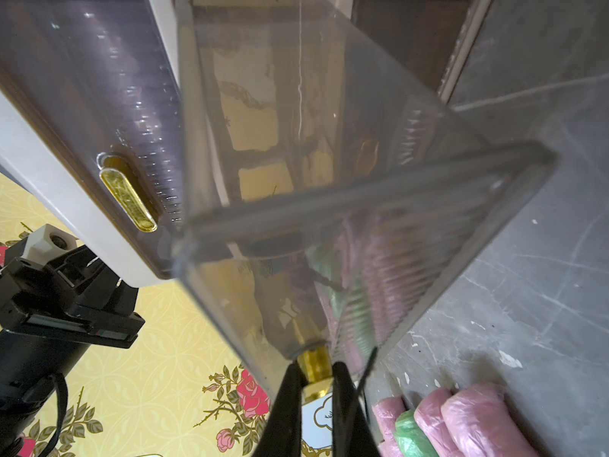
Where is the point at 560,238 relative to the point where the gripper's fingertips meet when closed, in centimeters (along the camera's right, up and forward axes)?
(12.0, 4.7, 2.5)

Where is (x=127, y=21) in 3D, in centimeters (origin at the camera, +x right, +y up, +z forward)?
(-8.3, 9.0, 12.3)

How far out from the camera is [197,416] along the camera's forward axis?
0.700 meters

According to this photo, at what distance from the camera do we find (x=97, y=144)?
15.2cm

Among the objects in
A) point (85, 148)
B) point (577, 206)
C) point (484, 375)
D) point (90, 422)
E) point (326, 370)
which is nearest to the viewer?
point (326, 370)

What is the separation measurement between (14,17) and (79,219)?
0.317 feet

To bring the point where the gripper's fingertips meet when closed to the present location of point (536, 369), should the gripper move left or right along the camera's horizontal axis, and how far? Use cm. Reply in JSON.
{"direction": "right", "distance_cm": 12.8}

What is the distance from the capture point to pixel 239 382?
734mm

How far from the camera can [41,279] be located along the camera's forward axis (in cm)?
20.0

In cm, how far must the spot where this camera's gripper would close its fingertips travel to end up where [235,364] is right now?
75.6

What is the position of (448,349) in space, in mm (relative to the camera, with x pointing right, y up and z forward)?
(122, -95, 213)

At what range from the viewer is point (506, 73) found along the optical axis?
5.21 inches

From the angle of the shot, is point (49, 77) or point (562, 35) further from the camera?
point (49, 77)

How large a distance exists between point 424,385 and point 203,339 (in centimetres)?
68.1

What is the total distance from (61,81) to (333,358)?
0.179m

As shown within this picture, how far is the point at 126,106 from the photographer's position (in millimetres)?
145

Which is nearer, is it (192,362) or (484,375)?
(484,375)

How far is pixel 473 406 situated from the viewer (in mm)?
162

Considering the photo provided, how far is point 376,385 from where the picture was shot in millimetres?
401

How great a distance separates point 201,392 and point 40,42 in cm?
80.1

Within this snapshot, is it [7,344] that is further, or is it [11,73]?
[7,344]

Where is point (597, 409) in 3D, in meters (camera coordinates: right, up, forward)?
(0.137, -0.079, 0.115)

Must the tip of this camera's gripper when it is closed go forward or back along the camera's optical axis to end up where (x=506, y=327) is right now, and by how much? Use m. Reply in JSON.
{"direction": "forward", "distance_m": 0.061}

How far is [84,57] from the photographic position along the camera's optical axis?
129 mm

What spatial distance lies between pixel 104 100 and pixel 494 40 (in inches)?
8.31

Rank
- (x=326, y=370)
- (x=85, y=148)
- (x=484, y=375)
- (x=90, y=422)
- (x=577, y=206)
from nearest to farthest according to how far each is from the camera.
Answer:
(x=326, y=370) → (x=577, y=206) → (x=85, y=148) → (x=484, y=375) → (x=90, y=422)

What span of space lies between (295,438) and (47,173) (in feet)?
0.584
